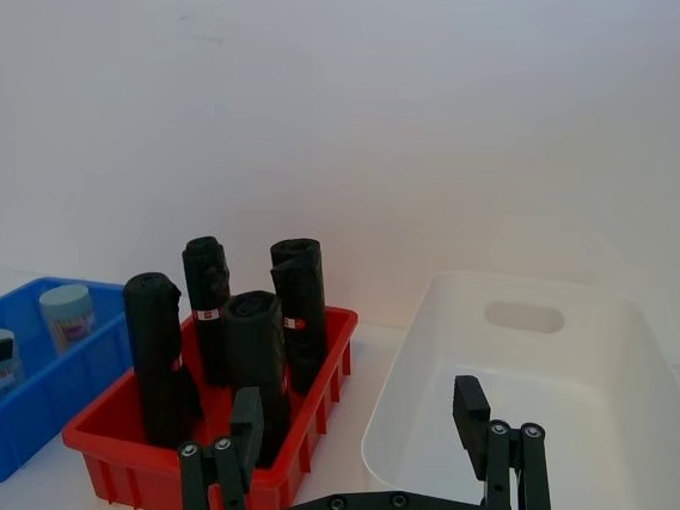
distance from camera to the spot at (485, 173): 19.9 inches
straight-line distance the spot at (642, 340) to the spot at (374, 346): 11.2 inches
proximity winner the spot at (642, 340) vs the spot at (49, 198): the spot at (642, 340)
the spot at (300, 487) distance from lens: 15.5 inches
measured distance the spot at (49, 198) to the spot at (539, 251): 27.0 inches
greater camera distance (the spot at (77, 479), the spot at (539, 251)): the spot at (539, 251)
